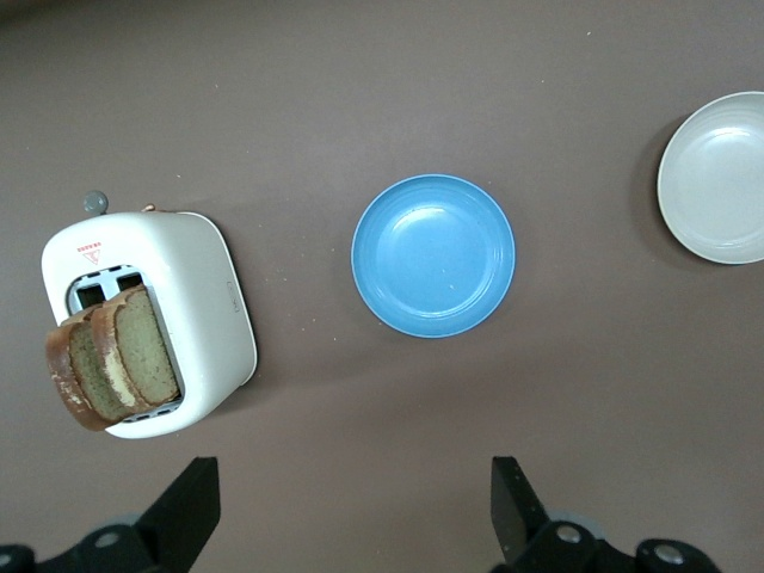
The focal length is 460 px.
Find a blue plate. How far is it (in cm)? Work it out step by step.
Location: (433, 244)
Edge pixels: (432, 174), (432, 337)
Span in pixels = 337 − 174 = 163 px
Physical span ≈ 19.9 cm
Distance = focal length × physical span ÷ span in pixels = 460 × 19.9 ÷ 163 = 56.2 cm
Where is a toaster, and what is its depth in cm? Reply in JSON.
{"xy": [110, 253], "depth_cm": 43.3}
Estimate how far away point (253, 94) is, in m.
0.565
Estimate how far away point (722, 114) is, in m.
0.542
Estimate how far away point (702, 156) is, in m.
0.553
